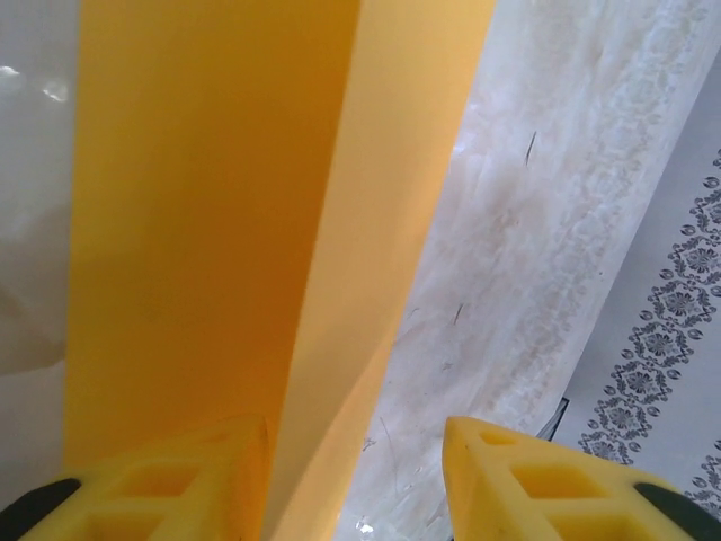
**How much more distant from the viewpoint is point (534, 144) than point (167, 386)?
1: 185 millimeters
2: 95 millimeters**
2

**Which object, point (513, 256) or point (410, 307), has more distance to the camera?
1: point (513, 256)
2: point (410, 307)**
1

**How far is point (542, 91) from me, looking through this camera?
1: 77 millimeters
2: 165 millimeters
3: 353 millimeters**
2

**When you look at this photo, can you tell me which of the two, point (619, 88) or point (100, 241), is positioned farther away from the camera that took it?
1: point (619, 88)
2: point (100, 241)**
1

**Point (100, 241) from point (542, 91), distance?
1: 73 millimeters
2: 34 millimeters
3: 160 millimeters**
3

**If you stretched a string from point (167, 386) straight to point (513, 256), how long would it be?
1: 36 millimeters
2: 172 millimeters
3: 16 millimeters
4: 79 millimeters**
2

